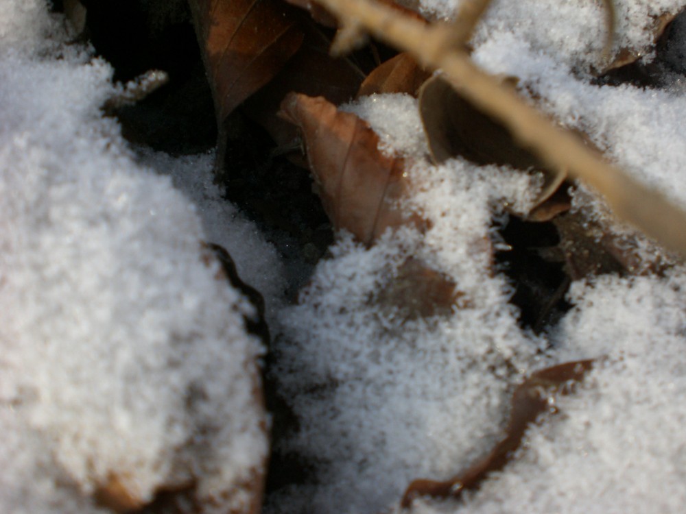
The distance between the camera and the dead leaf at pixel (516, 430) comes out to 11.1 centimeters.
